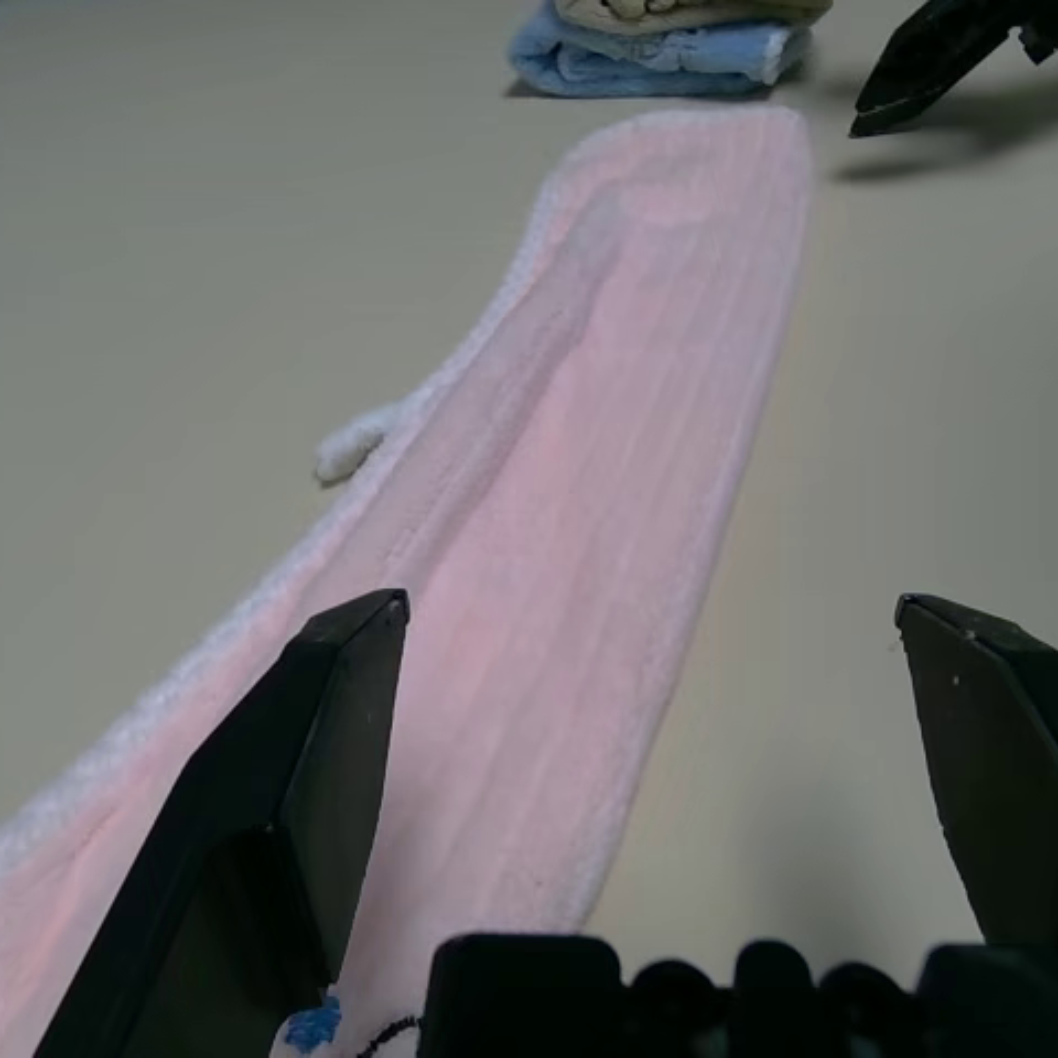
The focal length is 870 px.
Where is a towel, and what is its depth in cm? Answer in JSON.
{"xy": [565, 60], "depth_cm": 49.7}
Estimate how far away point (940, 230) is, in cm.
34.2
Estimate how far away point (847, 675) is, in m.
0.197
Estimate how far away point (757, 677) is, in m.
0.200
